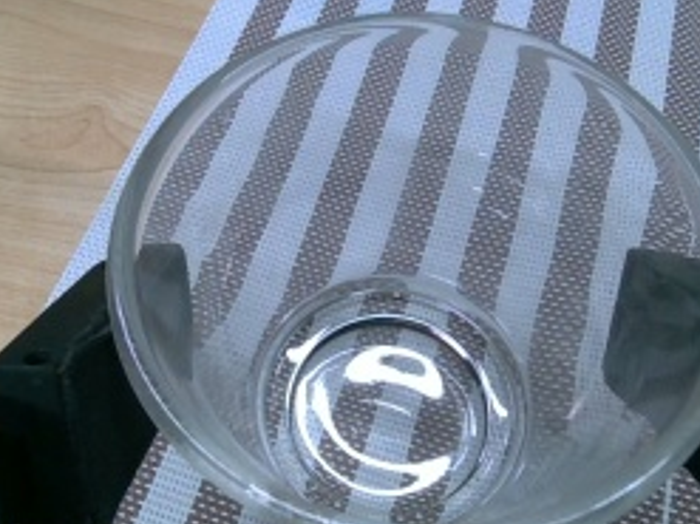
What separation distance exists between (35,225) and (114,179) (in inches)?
1.02

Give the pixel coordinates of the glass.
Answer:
(415, 179)

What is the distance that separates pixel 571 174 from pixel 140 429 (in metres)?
0.069

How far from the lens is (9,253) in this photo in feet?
0.572

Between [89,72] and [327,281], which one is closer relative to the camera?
[327,281]

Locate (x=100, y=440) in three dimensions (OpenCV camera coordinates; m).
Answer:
(-0.028, 0.020, 0.070)

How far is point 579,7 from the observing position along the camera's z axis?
0.205m

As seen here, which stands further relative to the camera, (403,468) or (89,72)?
(89,72)

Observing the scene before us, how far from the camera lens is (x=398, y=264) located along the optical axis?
0.380ft

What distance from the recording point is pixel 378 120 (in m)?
0.092

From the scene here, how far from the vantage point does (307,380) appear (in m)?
0.126

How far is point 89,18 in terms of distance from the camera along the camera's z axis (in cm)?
21.5

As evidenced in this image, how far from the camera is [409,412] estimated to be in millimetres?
128

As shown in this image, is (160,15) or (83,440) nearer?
(83,440)

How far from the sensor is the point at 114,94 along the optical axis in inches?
7.81

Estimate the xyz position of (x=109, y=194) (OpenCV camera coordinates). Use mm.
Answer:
(-71, -20, 181)

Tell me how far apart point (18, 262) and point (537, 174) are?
147mm

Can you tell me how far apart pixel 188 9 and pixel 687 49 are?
0.166 metres
